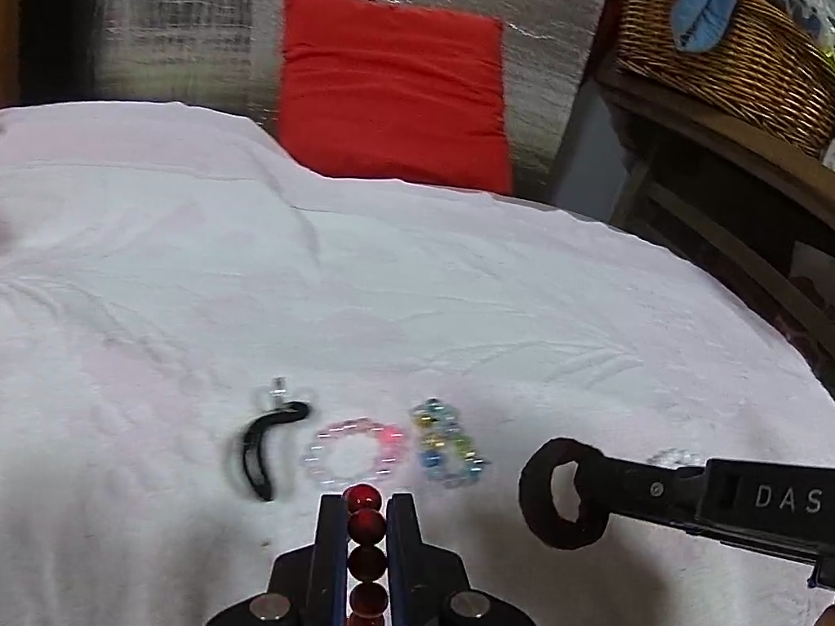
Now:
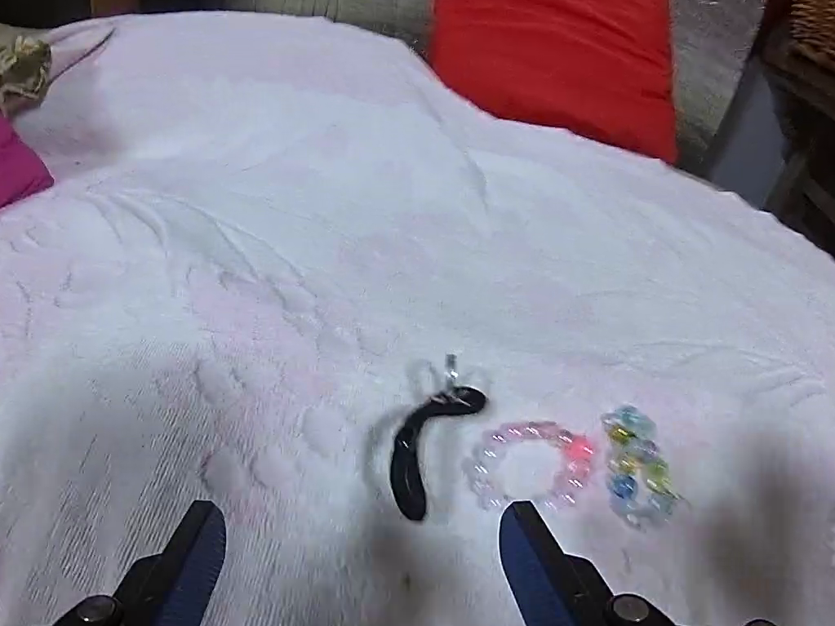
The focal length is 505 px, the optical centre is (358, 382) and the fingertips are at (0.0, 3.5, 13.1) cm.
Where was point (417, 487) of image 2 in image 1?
[265, 478]
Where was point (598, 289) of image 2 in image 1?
[411, 313]
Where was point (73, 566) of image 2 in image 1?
[21, 568]
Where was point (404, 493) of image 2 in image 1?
[256, 483]
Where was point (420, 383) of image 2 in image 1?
[262, 404]
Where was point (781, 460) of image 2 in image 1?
[585, 423]
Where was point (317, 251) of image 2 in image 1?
[177, 314]
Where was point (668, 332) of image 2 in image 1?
[476, 338]
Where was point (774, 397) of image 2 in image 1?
[580, 376]
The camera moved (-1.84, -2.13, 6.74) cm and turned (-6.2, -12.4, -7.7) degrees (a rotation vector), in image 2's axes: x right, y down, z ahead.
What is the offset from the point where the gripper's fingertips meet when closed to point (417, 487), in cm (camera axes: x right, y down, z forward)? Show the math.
In image 1: (265, 478)
Lens distortion: small
Without the rotation = (265, 478) rotated by (6.2, 12.4, 7.7) degrees = (368, 415)
Shift in y = 415 − 487 = -72 px
Pixels from centre = 415 − 382 = 33 px
Depth = (focal length × move down − pixels from centre × move ahead) ÷ shift = (505 × (-2.13) − 33 × 6.74) ÷ (-72) = (-1075.65 − 222.42) ÷ (-72) = -1298.07 ÷ (-72) = 18.0 cm
Right of the camera = (x − centre x) × depth ÷ focal length = (417 − 358) × 18.0 ÷ 505 = 2.1 cm
Down from the camera = (y − centre y) × depth ÷ focal length = (487 − 382) × 18.0 ÷ 505 = 3.7 cm
Offset = (right, down, depth) − fingertips = (2.1, 3.7, 18.0) − (0.0, 3.5, 13.1) = (2.1, 0.2, 4.9) cm
Is that point where the fingertips would close? no
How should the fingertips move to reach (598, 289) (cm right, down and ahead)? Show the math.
In image 1: (411, 313)
Lens distortion: too large to triangulate
Depth ≈ 27.0 cm
Right of the camera ≈ 14.1 cm
Down from the camera ≈ -5.5 cm
Offset = (right, down, depth) − fingertips = (14.1, -5.5, 27.0) − (0.0, 3.5, 13.1) = (14.1, -9.0, 13.9) cm
Is that point where the fingertips would close? no
